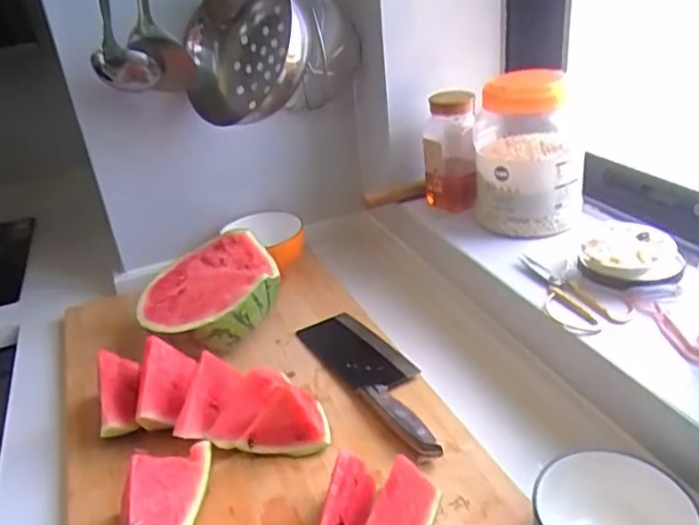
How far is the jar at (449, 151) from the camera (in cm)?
89.0
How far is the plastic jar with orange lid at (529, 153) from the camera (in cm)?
81.0
